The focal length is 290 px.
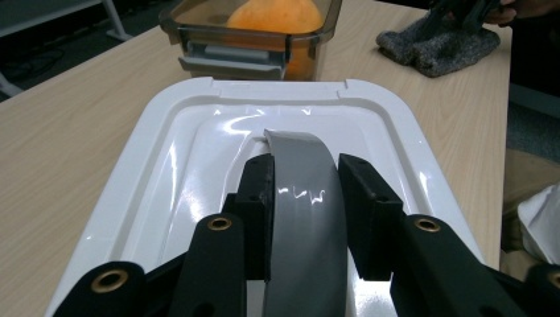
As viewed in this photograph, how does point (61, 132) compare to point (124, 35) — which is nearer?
point (61, 132)

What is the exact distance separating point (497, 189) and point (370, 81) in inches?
8.45

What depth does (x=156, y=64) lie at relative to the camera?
0.46 meters

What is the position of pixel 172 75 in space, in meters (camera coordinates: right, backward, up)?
(-0.163, -0.432, 0.125)

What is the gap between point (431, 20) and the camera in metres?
0.44

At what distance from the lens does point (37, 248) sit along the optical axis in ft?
0.81

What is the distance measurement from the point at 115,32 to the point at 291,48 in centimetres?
228.8

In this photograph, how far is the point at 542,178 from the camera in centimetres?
40.2

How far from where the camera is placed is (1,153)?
323 millimetres

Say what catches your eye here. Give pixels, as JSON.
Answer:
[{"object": "grey handle", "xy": [295, 149]}]

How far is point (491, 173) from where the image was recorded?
30.0 centimetres

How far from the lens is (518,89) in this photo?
1356 millimetres

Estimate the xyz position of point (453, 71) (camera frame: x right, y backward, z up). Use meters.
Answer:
(0.265, -0.435, 0.132)

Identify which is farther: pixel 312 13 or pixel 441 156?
pixel 312 13

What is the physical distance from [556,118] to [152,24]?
8.529 ft

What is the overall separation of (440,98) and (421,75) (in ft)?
0.18

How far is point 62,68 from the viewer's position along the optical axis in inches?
69.63
